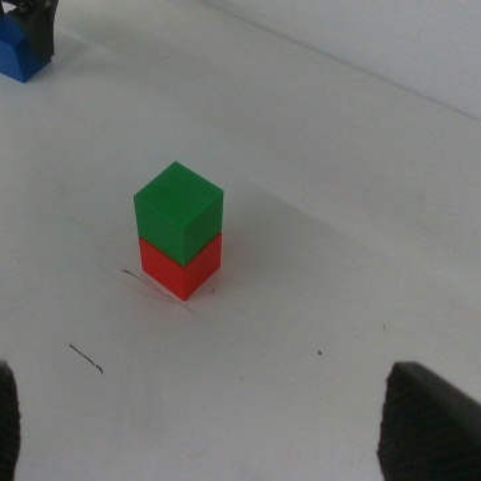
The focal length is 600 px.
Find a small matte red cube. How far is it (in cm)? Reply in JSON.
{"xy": [183, 279], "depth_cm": 49.8}
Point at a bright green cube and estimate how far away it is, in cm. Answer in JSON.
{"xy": [179, 199], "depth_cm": 45.0}
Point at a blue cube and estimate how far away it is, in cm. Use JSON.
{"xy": [14, 58], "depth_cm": 68.9}
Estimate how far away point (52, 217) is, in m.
0.591
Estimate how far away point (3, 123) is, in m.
0.679
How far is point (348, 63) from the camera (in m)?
0.714
